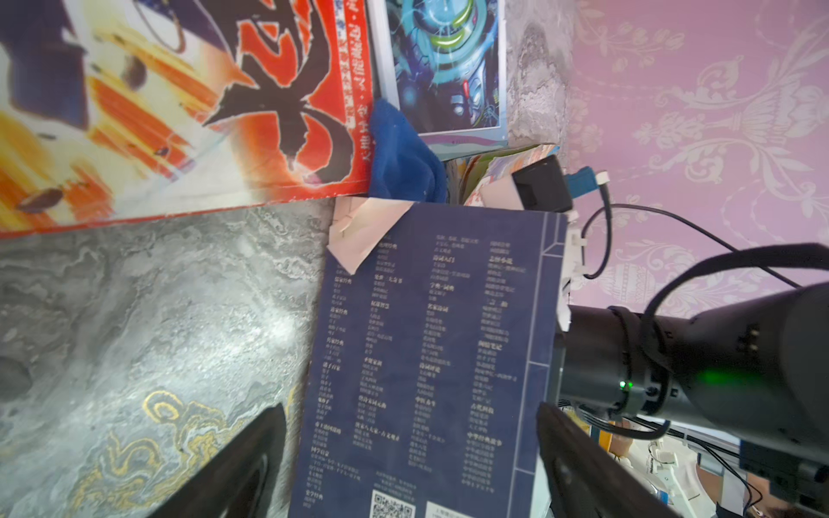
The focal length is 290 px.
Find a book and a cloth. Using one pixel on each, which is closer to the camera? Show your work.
Book: pixel (433, 351), depth ≈ 15.3 cm
Cloth: pixel (407, 169), depth ≈ 19.5 cm
Depths: 15.3 < 19.5
Answer: book
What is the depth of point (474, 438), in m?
0.144
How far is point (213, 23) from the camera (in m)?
0.114
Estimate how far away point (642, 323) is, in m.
0.174
